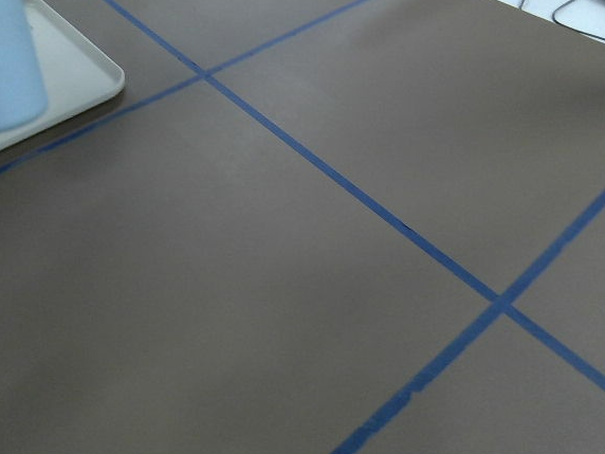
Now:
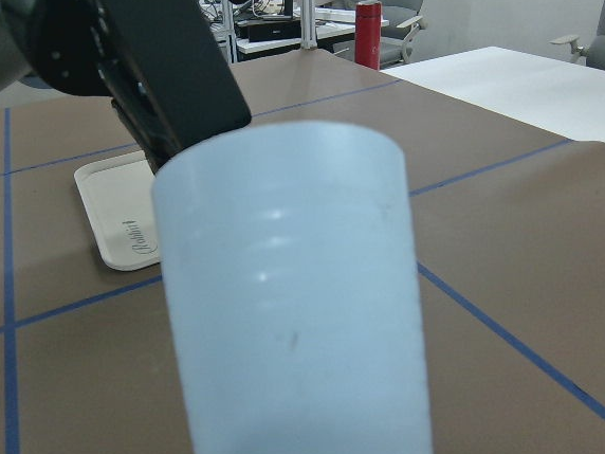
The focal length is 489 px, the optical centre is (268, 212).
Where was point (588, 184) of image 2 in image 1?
[434, 20]
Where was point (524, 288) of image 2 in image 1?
[367, 135]
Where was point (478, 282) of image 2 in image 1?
[327, 134]
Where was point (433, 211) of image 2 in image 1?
[287, 63]
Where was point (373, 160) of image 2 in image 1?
moved
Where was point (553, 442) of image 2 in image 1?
[381, 274]
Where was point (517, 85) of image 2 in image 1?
out of view
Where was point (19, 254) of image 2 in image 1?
out of view
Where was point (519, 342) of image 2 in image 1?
[360, 188]
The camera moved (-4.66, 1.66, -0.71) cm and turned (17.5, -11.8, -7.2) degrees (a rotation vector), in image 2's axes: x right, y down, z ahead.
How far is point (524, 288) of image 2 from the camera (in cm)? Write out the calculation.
Match in image 1: (367, 135)
Lens distortion: small
With the camera's turn undone = (367, 135) rotated by (-17.5, 11.8, 7.2) degrees = (479, 306)
Disparity in x = 479 − 524 = -45 px
Pixels from centre = 479 − 268 = 211 px
Depth = (focal length × move right − pixels from centre × move ahead) / disparity = (489 × (-4.66) − 211 × (-0.71)) / (-45) = (-2278.74 − (-149.81)) / (-45) = -2128.93 / (-45) = 47.3 cm
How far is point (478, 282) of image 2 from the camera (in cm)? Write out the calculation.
Match in image 1: (327, 134)
Lens distortion: small
With the camera's turn undone = (327, 134) rotated by (-17.5, 11.8, 7.2) degrees = (434, 300)
Disparity in x = 434 − 478 = -44 px
Pixels from centre = 434 − 268 = 166 px
Depth = (focal length × move right − pixels from centre × move ahead) / disparity = (489 × (-4.66) − 166 × (-0.71)) / (-44) = (-2278.74 − (-117.86)) / (-44) = -2160.88 / (-44) = 49.1 cm
